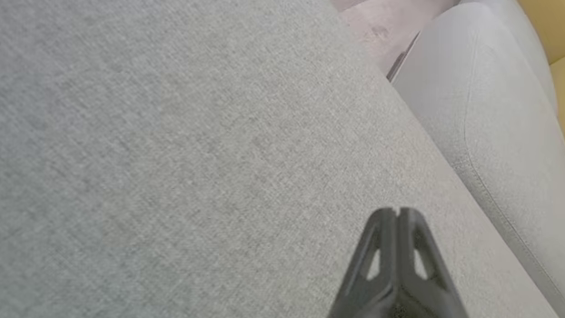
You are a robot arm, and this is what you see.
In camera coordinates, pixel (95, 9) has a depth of 19 centimetres.
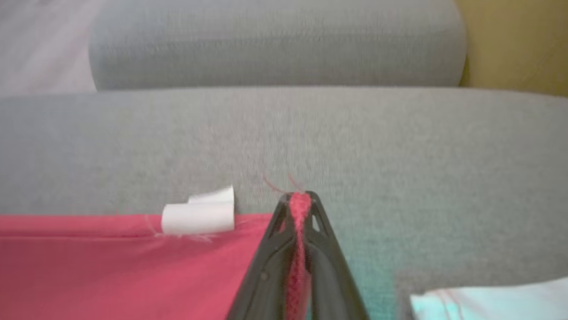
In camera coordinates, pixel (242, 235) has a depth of 12 centimetres.
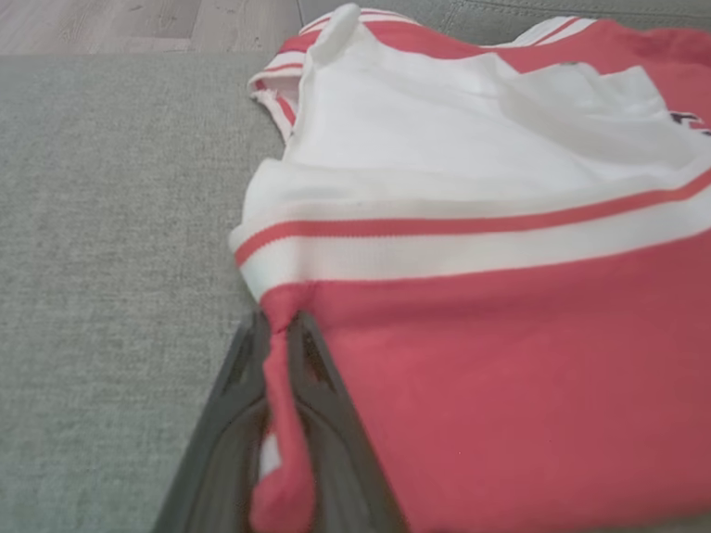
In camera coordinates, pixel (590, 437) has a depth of 9 centimetres.
